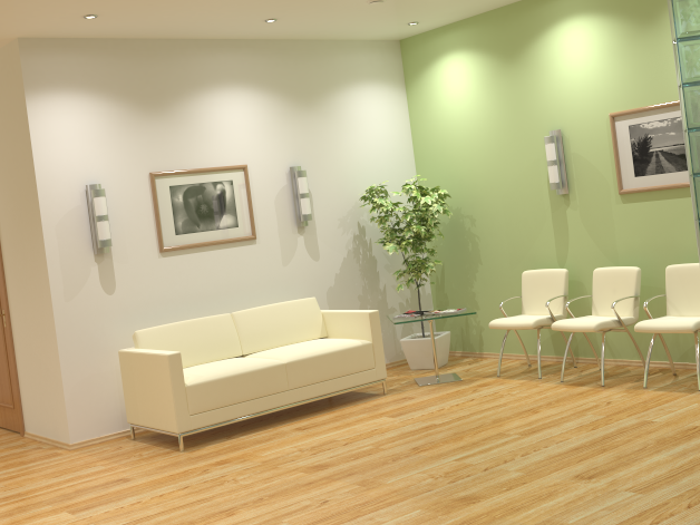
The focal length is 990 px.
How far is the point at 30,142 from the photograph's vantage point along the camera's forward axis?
25.9 ft

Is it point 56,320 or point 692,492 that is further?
point 56,320

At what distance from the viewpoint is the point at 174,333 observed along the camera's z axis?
8.22 meters

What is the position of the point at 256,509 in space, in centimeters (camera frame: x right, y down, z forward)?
(-53, 142, 572)

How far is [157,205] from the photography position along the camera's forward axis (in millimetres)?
8528

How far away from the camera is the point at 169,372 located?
24.3ft

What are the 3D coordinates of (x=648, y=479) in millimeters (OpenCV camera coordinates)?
(1601, 1165, 5386)

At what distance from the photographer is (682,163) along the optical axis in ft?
26.1

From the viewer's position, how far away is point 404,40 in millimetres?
10295

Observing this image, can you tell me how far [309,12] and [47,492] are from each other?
4.36 m

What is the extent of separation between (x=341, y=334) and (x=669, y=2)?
16.9ft

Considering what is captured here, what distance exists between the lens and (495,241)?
9.67m

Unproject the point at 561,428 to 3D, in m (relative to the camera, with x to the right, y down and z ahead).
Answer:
(1.42, 1.12, 6.73)

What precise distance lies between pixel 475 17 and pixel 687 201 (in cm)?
283

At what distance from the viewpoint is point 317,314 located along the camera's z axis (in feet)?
29.8

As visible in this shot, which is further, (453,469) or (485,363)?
(485,363)

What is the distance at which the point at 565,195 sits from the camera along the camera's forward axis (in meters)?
8.92

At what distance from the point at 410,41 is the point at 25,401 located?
518 centimetres

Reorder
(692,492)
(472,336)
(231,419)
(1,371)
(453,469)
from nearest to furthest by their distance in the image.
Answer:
(692,492) < (453,469) < (231,419) < (1,371) < (472,336)

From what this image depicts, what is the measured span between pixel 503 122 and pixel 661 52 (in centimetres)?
181

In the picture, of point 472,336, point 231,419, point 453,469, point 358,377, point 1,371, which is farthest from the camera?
point 472,336

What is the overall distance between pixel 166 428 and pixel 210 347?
987mm

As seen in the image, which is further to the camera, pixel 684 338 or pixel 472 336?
pixel 472 336
